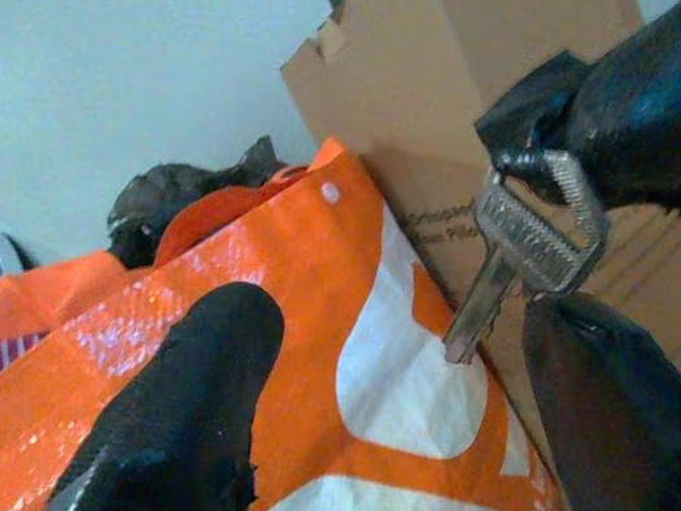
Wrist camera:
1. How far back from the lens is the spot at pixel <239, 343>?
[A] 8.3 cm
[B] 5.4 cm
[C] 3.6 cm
[A] 8.3 cm
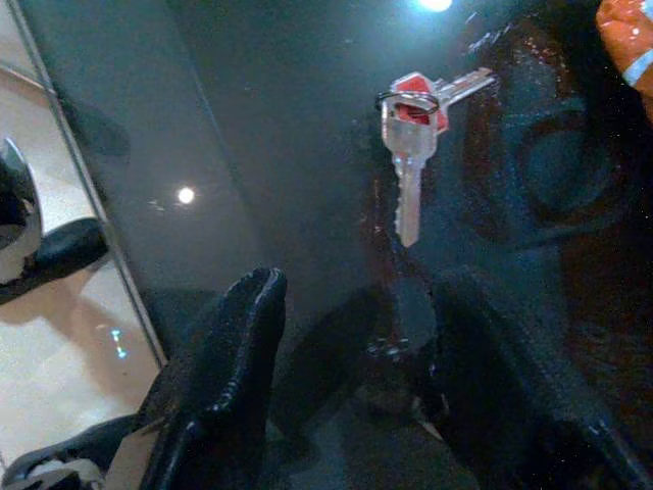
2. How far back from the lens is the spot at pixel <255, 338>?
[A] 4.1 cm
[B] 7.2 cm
[B] 7.2 cm
